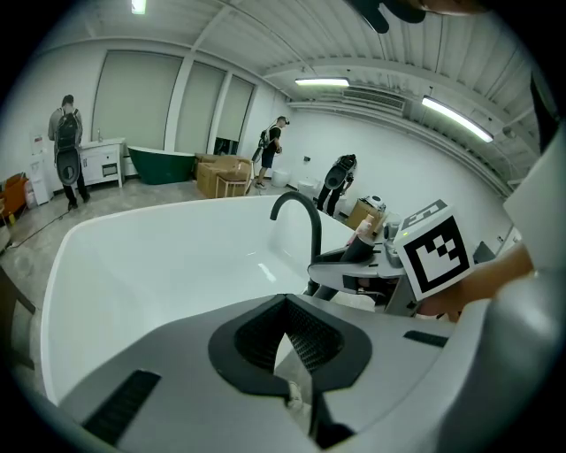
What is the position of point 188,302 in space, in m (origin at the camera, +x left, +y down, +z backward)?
(0.541, 0.434, -0.610)

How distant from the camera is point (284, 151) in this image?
4.054 m

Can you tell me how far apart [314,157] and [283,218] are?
3.115m

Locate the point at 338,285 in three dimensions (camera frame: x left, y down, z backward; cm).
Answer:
(-7.1, 7.6, -15.6)

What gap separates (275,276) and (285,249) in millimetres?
273

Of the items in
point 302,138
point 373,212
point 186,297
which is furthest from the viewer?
point 302,138

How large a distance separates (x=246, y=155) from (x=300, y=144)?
1641 millimetres

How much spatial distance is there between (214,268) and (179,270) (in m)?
0.228

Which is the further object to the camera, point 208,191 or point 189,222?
point 208,191

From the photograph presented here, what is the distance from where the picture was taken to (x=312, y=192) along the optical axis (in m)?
3.408

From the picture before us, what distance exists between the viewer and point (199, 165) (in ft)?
6.386

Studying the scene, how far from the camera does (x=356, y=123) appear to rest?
257.9 centimetres

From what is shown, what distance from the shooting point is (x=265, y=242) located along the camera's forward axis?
3.746 feet

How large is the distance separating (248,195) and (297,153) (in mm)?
2282

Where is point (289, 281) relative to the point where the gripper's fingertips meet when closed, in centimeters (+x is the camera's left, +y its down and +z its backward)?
(-3.9, 36.1, -84.6)

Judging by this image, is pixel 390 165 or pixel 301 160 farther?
pixel 301 160

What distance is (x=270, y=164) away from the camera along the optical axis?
10.104 ft

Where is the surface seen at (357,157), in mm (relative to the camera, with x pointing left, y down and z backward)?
(-1832, -1696, -2832)

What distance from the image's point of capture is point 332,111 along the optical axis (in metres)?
2.768

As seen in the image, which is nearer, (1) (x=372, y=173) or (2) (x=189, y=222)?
(2) (x=189, y=222)

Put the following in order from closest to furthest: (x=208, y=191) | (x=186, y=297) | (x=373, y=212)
(x=186, y=297)
(x=208, y=191)
(x=373, y=212)

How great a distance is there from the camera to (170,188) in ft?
6.214

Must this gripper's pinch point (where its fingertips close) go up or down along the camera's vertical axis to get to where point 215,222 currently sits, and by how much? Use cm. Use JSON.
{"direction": "up", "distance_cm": 7.8}

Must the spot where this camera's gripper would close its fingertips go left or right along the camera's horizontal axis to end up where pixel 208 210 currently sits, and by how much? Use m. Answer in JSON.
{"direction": "left", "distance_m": 0.429}

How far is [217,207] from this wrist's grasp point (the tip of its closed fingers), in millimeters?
752

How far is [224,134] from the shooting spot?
2.811m

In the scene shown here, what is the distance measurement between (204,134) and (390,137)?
14.105ft
